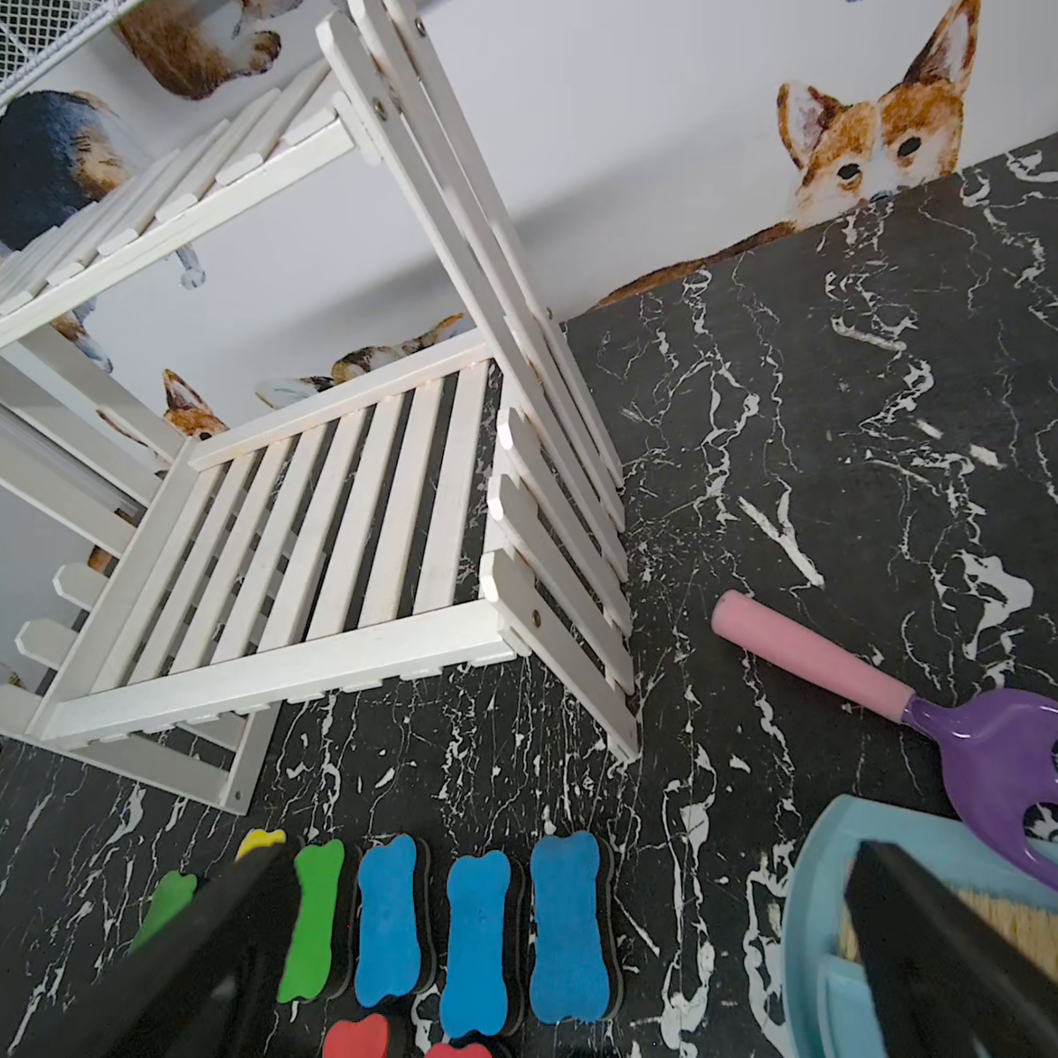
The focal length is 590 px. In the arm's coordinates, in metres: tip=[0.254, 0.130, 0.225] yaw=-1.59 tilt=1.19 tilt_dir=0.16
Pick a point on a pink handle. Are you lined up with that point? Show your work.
Pink handle: at (816, 660)
Spot straight below the gripper: (790, 988)
Error right in the image ≈ 0.040 m
Error up in the image ≈ 0.125 m
Image right, in the arm's axes = (cos(yaw), sin(yaw)) = (cos(-1.59), sin(-1.59)) = (-0.019, -1.000)
Image up, in the arm's axes = (-sin(yaw), cos(yaw)) = (1.000, -0.019)
Move = error right * image right + error up * image up = 0.040 * (-0.019, -1.000) + 0.125 * (1.000, -0.019) = (0.124, -0.042) m
New position = tip + move = (0.254, 0.130) + (0.124, -0.042) = (0.378, 0.088) m
Distance to move = sqrt(0.124^2 + (-0.042)^2) = 0.131 m
Lined up (within 0.02 m)? 0.131 >= 0.02, so no
